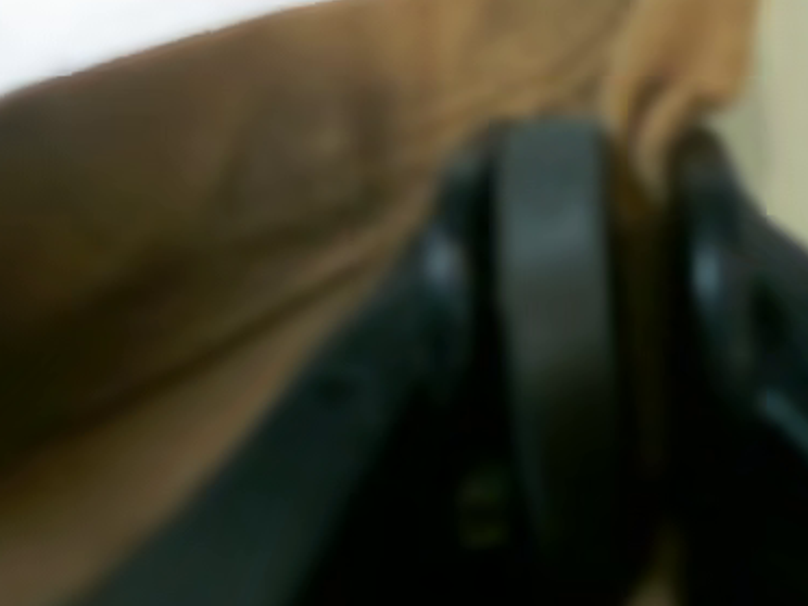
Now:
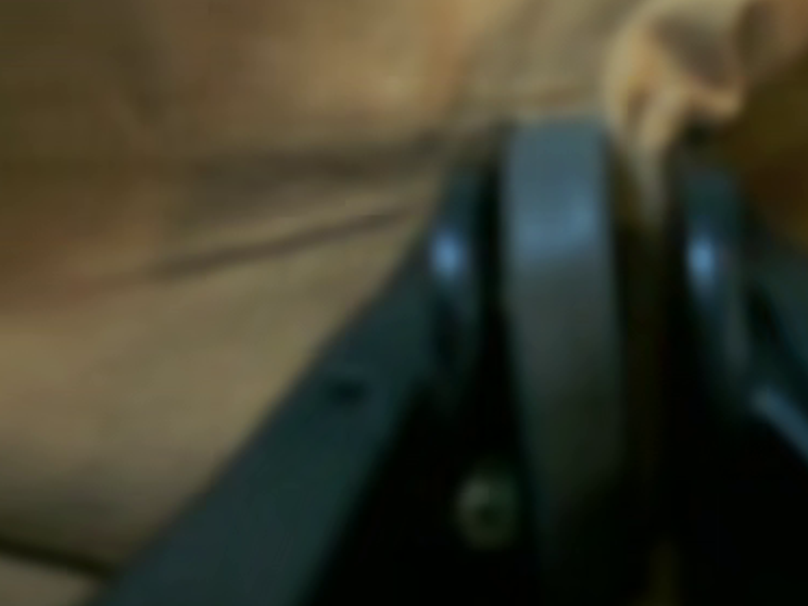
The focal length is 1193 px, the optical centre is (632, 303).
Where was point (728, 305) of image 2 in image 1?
on the gripper
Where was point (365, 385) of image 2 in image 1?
on the gripper
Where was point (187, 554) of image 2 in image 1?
on the gripper
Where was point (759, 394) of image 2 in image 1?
on the gripper
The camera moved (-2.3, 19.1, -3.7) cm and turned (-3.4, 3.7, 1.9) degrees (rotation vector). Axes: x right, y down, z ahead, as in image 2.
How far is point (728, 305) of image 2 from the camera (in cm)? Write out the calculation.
Match in image 1: it moves with the camera, so can't triangulate
Estimated depth ~ 9.5 cm
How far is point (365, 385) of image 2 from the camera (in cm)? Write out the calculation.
Match in image 1: it moves with the camera, so can't triangulate
Estimated depth ~ 8.6 cm
